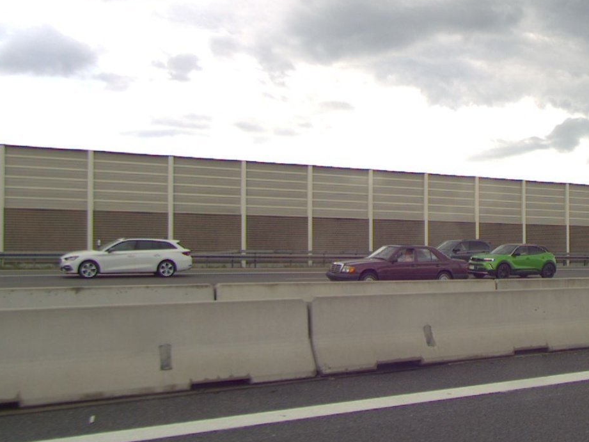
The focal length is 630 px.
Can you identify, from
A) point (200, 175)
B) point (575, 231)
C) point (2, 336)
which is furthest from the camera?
point (575, 231)

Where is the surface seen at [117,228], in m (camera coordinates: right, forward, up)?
(-9.14, 35.02, -0.37)

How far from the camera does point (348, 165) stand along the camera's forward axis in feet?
129

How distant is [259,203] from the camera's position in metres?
37.6

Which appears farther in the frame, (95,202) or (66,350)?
(95,202)

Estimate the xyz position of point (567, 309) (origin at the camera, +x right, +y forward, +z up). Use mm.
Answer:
(3784, 8285, -1181)

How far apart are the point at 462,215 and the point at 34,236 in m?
25.5

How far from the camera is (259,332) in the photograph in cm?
665

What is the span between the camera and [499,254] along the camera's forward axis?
25.4 m

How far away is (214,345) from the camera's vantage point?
6384 mm

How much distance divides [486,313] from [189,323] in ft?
12.2

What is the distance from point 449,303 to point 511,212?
37.9 metres

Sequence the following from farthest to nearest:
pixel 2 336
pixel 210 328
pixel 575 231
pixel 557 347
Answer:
pixel 575 231 > pixel 557 347 > pixel 210 328 > pixel 2 336

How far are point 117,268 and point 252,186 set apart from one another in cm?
1433

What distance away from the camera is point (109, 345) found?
19.9 ft

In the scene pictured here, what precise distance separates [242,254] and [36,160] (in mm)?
11365

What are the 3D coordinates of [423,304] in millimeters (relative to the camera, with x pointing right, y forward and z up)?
(1552, 7416, -959)

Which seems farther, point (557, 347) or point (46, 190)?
point (46, 190)

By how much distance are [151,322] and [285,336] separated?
1.37m

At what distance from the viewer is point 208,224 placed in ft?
119

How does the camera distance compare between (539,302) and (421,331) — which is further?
(539,302)

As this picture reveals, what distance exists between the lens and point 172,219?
35.9m

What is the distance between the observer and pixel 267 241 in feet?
123
